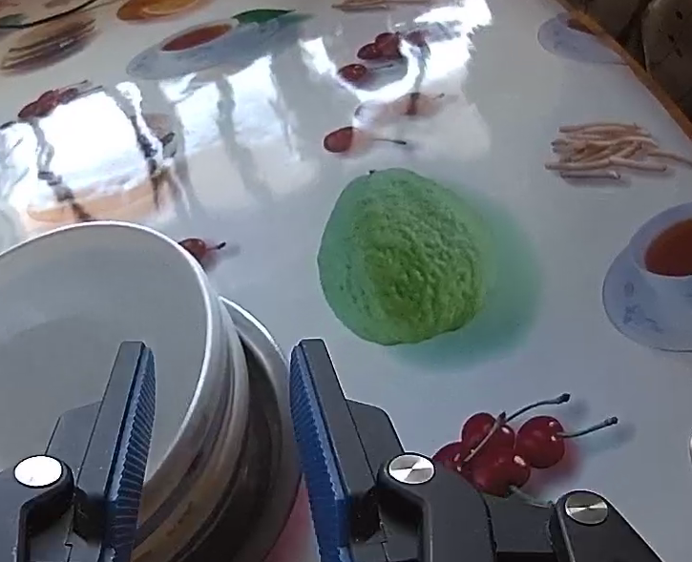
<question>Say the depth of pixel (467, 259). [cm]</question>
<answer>around 24.0cm</answer>
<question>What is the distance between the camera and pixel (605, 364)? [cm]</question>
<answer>around 20.4cm</answer>
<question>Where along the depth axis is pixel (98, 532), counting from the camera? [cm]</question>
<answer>around 7.0cm</answer>
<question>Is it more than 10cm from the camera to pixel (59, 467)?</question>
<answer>no</answer>
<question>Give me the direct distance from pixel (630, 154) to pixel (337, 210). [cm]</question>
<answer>around 14.6cm</answer>
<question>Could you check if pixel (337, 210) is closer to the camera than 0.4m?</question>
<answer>yes</answer>
